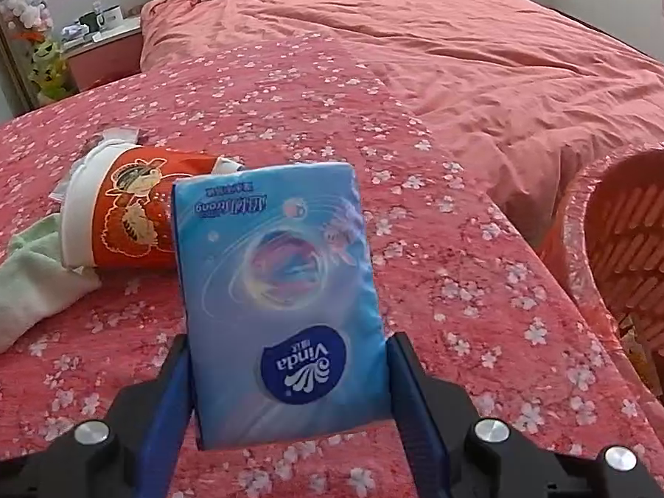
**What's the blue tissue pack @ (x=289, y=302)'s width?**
roughly 4.8 cm

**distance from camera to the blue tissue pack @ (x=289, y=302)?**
roughly 10.9 cm

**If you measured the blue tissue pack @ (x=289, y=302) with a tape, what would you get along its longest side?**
roughly 7.0 cm

